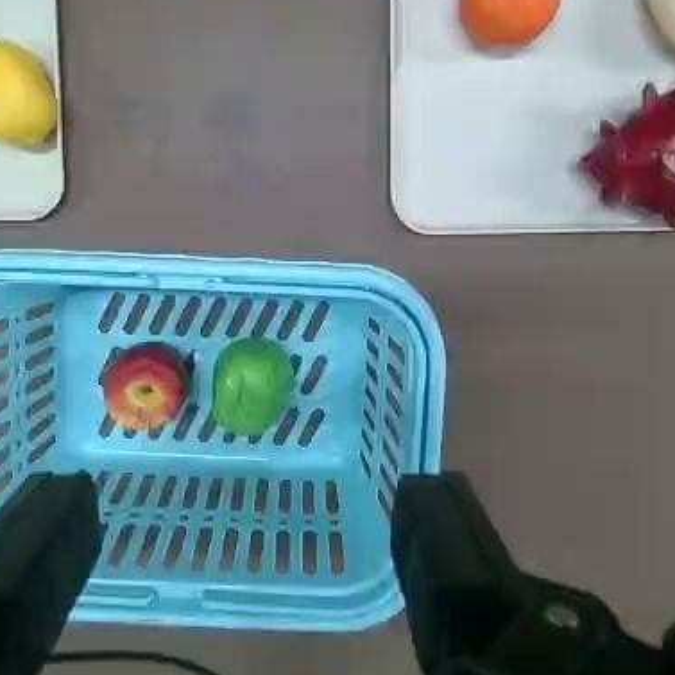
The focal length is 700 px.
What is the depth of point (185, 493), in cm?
56.5
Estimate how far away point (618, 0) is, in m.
0.556
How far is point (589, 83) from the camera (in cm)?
56.6
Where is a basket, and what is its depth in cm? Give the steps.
Position in the image: (407, 373)
Edge pixels: (167, 625), (184, 256)
Apparent span = sqrt((184 - 167)**2 + (625 - 256)**2) = 369 px
Physical span ~ 23.5 cm
Distance from the camera = focal length * physical span / apparent span = 700 * 23.5 / 369 = 44.6 cm
